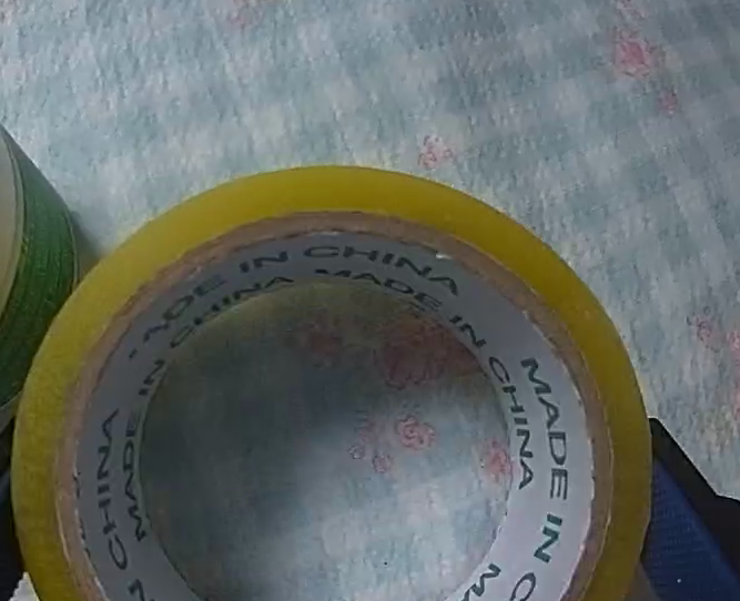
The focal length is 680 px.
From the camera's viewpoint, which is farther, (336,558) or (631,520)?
(336,558)

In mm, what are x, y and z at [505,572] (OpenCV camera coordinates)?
(25, 49, 114)

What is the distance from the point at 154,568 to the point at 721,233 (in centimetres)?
15.5

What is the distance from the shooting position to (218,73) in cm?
15.3

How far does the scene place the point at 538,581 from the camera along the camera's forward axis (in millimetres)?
103

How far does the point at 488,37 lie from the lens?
164 mm

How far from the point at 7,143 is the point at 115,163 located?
4.1 centimetres

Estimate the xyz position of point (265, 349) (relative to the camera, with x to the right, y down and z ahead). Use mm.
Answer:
(-22, 11, 142)

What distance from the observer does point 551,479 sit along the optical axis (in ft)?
0.367

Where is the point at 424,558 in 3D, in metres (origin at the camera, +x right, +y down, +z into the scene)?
(0.012, 0.055, 0.138)

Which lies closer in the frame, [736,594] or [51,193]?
[736,594]

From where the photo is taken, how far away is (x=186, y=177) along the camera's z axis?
14.7cm

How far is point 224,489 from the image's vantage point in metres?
0.136

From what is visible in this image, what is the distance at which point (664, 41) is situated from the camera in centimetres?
17.5

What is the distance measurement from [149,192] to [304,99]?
0.139 ft

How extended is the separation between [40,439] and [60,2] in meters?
0.120

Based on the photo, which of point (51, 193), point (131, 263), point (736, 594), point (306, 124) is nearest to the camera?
point (736, 594)

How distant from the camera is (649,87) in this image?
0.169 meters

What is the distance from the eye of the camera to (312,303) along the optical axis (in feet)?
0.476

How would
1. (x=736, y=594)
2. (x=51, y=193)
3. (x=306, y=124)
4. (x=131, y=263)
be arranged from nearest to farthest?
(x=736, y=594) → (x=131, y=263) → (x=51, y=193) → (x=306, y=124)

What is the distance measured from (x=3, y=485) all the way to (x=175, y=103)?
0.096 meters

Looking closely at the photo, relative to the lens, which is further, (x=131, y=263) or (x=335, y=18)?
(x=335, y=18)

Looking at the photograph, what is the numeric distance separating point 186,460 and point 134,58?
3.76 inches
